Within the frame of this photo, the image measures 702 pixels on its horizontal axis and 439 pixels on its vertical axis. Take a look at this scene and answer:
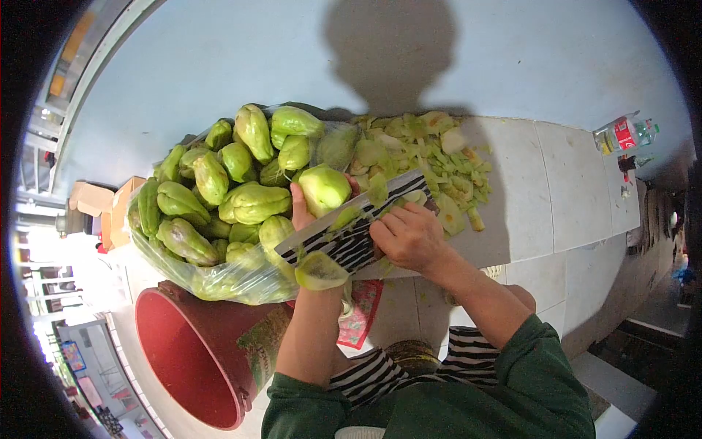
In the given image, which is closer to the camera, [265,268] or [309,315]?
[309,315]

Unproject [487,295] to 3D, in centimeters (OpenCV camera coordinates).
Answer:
(17.5, 10.7, 26.0)

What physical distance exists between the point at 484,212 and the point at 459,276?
0.288m

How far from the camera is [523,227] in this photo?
0.472m

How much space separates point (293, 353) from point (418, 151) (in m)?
0.460

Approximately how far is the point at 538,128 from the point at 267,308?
1000mm

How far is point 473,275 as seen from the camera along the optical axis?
0.278m

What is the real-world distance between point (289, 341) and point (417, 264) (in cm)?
20.8

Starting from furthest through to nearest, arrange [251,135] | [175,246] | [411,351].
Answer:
1. [411,351]
2. [251,135]
3. [175,246]

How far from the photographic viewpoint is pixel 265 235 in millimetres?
393

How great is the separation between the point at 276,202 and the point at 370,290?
0.537 meters

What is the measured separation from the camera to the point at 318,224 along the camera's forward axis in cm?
26.3

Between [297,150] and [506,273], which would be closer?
[297,150]

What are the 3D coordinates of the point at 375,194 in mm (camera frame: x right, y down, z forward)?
(20, -30, 294)

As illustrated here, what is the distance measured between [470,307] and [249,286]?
1.229 feet

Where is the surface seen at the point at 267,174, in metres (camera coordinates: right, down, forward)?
(-0.198, -0.092, 0.445)

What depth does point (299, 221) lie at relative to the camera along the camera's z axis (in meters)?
0.280

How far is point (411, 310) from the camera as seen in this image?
801 mm

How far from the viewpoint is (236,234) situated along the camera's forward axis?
0.432m

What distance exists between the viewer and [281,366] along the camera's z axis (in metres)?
0.263

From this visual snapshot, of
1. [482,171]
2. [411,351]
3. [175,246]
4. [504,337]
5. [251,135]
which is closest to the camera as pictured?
[504,337]

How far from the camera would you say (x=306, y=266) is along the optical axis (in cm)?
25.3
